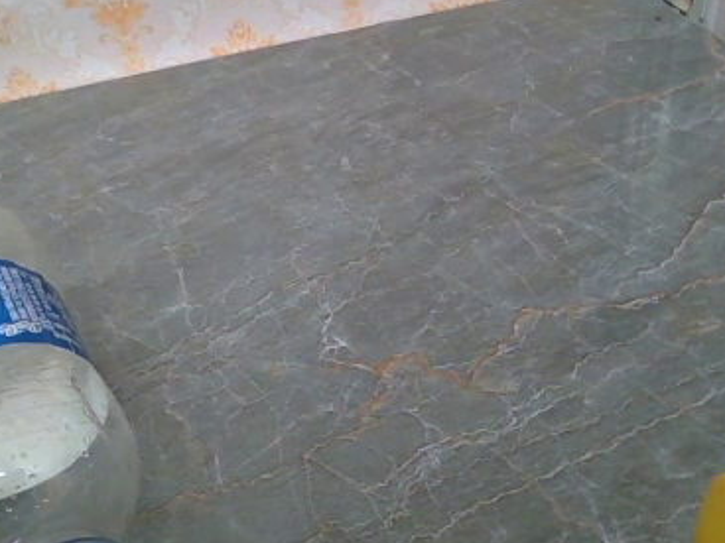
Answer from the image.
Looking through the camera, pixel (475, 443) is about 22.1 centimetres away.
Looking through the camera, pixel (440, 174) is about 32.2 centimetres away.
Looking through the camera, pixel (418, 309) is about 26.3 centimetres away.
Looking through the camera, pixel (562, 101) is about 35.6 centimetres away.
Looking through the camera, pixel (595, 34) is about 40.3 centimetres away.
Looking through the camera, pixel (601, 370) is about 23.5 centimetres away.
